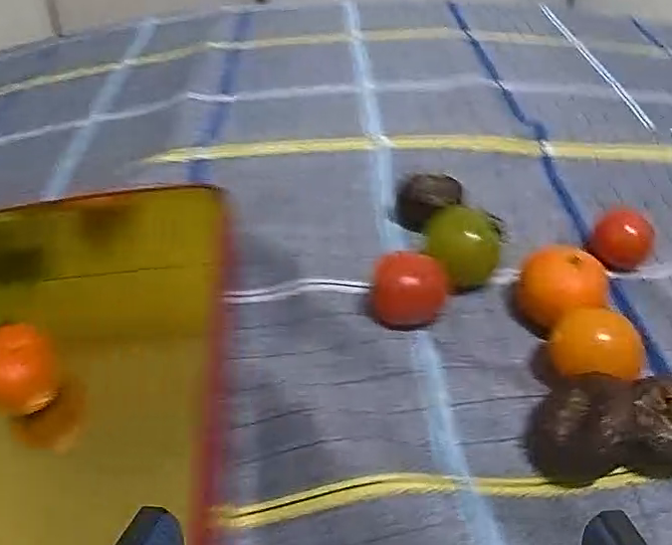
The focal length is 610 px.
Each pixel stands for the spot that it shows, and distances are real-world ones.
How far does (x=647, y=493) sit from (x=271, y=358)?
16.1 cm

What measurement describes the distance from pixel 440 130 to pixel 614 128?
0.419 feet

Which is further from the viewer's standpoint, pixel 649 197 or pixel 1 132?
pixel 1 132

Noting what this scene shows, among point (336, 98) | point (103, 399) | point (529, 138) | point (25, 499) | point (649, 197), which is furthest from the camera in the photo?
point (336, 98)

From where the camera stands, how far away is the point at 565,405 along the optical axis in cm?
20.2

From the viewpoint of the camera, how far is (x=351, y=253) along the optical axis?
0.986 ft

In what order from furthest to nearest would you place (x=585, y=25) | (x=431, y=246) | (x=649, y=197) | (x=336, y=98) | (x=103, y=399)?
(x=585, y=25) > (x=336, y=98) > (x=649, y=197) > (x=431, y=246) > (x=103, y=399)

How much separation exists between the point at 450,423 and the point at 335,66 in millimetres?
335

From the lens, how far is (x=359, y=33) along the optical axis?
0.53 metres

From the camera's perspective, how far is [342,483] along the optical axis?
0.21 metres

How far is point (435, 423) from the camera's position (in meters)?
0.23

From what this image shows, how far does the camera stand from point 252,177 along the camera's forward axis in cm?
34.3

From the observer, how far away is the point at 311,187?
0.34 meters

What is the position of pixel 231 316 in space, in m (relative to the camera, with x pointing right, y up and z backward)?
(-0.047, -0.019, -0.272)

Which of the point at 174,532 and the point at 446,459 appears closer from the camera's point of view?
the point at 174,532

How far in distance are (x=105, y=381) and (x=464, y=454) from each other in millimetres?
153

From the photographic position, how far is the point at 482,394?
0.23 m

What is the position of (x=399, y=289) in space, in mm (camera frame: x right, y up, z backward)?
(26, -7, -249)

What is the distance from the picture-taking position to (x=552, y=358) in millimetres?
227

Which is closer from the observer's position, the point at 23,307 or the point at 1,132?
the point at 23,307

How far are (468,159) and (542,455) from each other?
0.657 ft

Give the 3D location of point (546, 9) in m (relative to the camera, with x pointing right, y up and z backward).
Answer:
(0.220, 0.292, -0.594)

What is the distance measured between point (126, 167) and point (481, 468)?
0.28 meters
